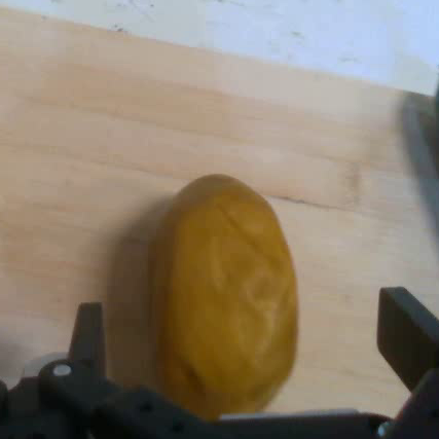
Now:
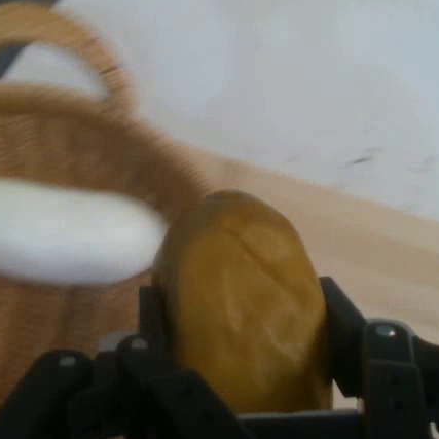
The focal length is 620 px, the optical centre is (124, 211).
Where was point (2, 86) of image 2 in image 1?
out of view
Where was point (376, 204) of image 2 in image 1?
[176, 44]
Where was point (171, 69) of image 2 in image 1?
out of view
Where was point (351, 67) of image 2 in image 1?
out of view
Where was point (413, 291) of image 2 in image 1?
[232, 149]
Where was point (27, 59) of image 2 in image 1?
out of view
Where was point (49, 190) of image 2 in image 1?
out of view
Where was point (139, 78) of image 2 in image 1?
out of view
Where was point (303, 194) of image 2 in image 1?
[81, 40]
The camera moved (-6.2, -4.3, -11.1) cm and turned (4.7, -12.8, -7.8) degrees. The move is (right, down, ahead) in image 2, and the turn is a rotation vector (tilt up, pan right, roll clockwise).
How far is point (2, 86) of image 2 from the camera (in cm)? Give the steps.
In image 1: out of view, so can't triangulate
Depth ≈ 38.9 cm
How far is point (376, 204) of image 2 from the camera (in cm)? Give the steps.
In image 1: (176, 44)
Lens distortion: small
With the camera's turn undone = (176, 44) rotated by (-4.7, 12.8, 7.8) degrees = (338, 109)
Disparity in y = 109 - 204 = -95 px
Pixels from centre = 109 - 211 = -102 px
Depth = (focal length × move down - pixels from centre × move ahead) / disparity = (620 × (-4.3) - (-102) × (-11.1)) / (-95) = (-2666 - 1132.2) / (-95) = -3798.2 / (-95) = 40.0 cm
